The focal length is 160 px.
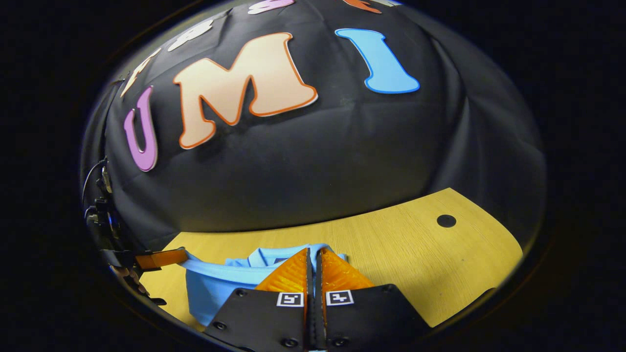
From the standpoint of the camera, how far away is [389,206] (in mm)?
421

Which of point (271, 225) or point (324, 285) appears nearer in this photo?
point (324, 285)

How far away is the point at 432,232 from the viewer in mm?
263

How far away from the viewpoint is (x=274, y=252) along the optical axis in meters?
0.34

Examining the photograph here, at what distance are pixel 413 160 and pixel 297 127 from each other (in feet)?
1.03

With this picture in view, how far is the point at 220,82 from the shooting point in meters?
0.25

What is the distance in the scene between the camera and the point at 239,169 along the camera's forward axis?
35.1 cm

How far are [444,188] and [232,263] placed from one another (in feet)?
2.37

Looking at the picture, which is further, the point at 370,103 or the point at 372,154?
the point at 372,154

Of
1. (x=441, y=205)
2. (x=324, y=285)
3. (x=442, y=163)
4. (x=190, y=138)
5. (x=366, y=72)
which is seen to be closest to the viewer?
(x=324, y=285)

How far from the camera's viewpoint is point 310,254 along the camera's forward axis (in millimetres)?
120

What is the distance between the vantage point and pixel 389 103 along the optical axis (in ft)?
0.97

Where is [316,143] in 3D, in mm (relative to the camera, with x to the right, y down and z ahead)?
(7, -92, 333)

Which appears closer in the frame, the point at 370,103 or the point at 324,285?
the point at 324,285

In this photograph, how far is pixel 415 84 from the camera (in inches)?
10.61

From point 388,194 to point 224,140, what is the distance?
455 mm

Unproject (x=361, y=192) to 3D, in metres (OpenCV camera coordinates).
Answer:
(0.125, 0.038, 0.392)

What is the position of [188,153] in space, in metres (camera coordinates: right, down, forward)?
(-0.339, -0.081, 0.316)

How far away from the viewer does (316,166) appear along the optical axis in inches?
14.04

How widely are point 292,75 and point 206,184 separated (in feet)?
1.28

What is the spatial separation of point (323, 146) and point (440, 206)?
380mm

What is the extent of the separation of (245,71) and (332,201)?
437 millimetres

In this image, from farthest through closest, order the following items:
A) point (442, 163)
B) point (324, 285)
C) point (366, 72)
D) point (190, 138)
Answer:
1. point (442, 163)
2. point (190, 138)
3. point (366, 72)
4. point (324, 285)
